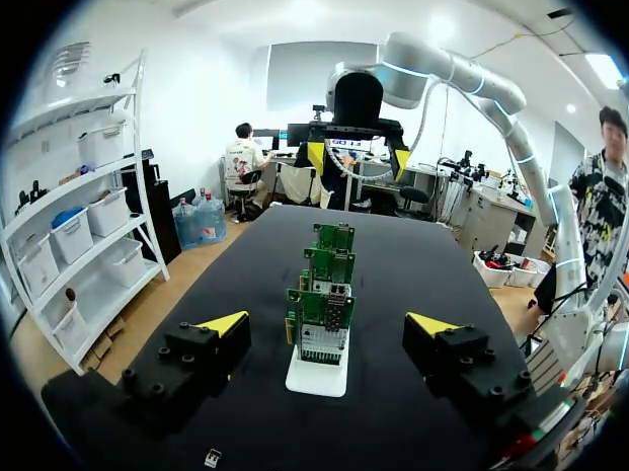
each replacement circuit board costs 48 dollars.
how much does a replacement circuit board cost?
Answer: each one costs 48 dollars.
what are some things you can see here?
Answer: circuit boards, a table, a robot arm, shelves, water jugs, people
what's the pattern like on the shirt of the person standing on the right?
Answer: it's a bold black and white print.
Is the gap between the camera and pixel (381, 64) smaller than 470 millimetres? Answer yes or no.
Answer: yes
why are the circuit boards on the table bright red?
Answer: they aren't red, the circuit boards are green.
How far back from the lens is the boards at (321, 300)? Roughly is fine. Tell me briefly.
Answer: 192 millimetres.
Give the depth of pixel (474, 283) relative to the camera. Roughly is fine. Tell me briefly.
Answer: Roughly 417 millimetres.
